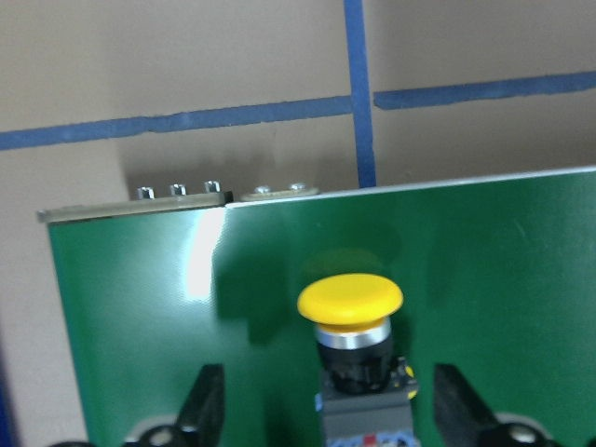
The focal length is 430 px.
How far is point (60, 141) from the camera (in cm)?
24.7
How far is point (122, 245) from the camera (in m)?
0.184
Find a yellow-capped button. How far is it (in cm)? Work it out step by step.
Pixel: (349, 300)
Edge pixels: (297, 301), (402, 301)
Size in the image = 402 - 297 = 105 px
Physical size ≈ 4.3 cm
Distance from the camera = focal length * physical size / size in the image = 430 * 4.3 / 105 = 17.6 cm
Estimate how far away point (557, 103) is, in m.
0.241
